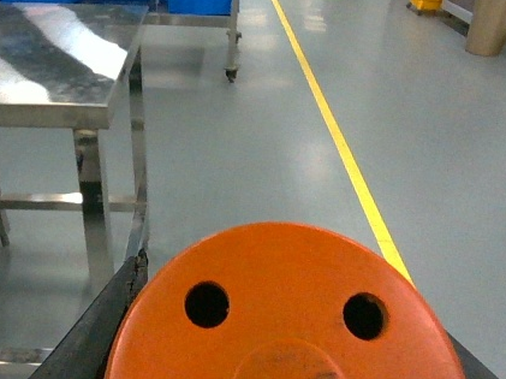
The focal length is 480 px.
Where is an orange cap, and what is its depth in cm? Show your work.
Position in the image: (289, 343)
Opposite edges: (118, 330), (444, 330)
Size in pixels = 444 - 118 = 326 px
Physical size ~ 4.6 cm
Distance from the camera = focal length * physical size / size in pixels = 480 * 4.6 / 326 = 6.8 cm
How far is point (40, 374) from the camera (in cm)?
6.9
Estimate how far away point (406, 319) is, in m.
0.064
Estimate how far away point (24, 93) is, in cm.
73.7
